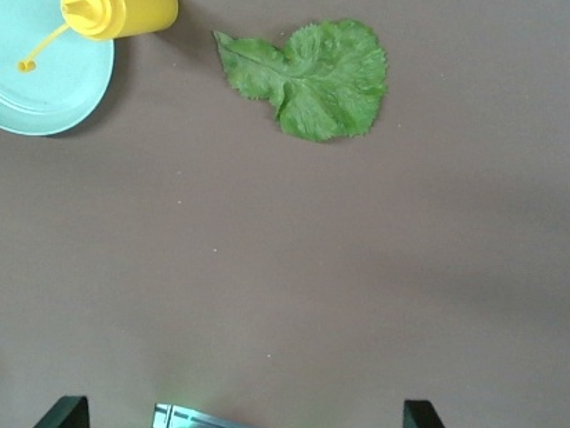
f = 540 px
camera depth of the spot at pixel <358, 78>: 50.8 cm
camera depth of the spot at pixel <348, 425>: 67.4 cm
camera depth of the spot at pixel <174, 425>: 71.5 cm
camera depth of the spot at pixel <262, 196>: 57.2 cm
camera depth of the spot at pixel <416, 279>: 58.4 cm
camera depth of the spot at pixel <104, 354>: 68.4 cm
